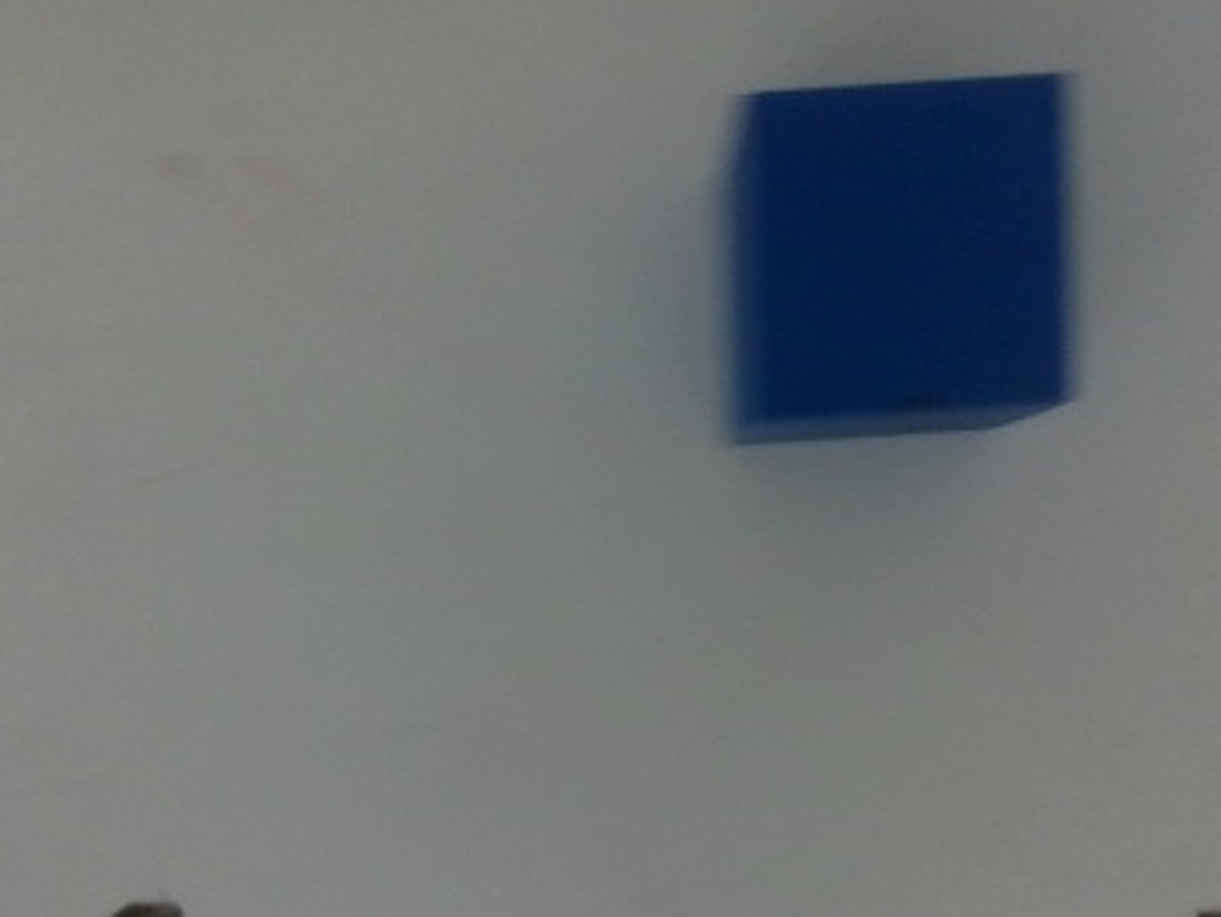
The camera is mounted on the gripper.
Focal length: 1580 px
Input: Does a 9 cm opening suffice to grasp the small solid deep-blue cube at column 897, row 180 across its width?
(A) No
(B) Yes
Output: B
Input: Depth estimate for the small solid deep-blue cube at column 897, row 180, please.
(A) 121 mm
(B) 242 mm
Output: B
